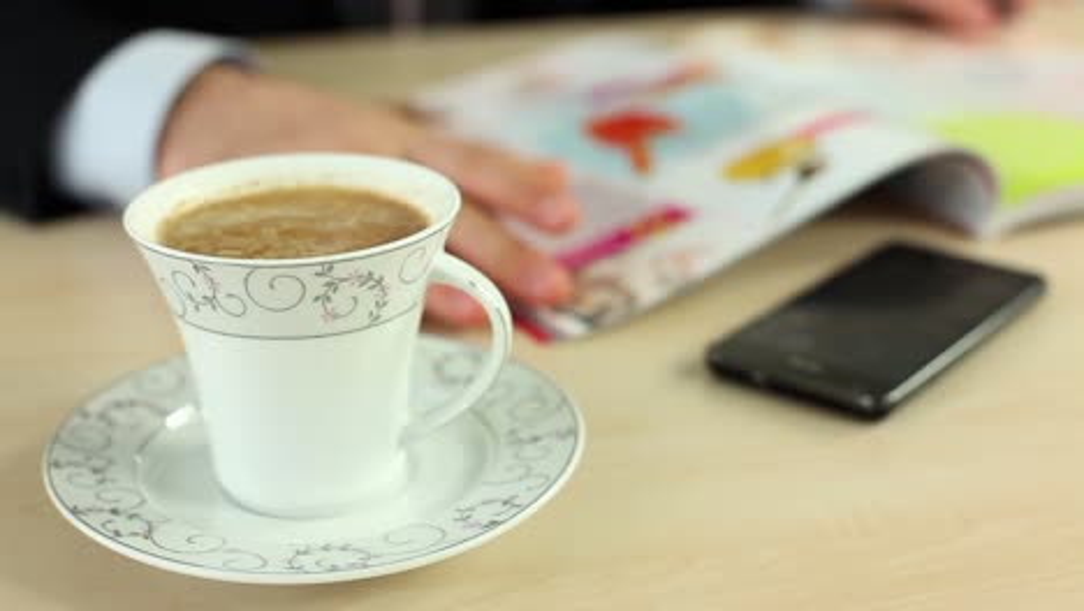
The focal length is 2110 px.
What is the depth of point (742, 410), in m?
0.631
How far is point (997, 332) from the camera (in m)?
0.667
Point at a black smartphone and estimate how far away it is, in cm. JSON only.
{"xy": [876, 327], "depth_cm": 65.9}
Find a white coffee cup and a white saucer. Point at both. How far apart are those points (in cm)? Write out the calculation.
White coffee cup: pixel (311, 334), depth ≈ 55.5 cm
White saucer: pixel (221, 540), depth ≈ 55.3 cm
Gap across the image ≈ 5.9 cm
Depth gap = 55.5 − 55.3 = 0.2 cm
Straight-line distance = √(gap across the image² + depth gap²) = √(5.9² + 0.2²) = 5.9 cm
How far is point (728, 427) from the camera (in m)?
0.623
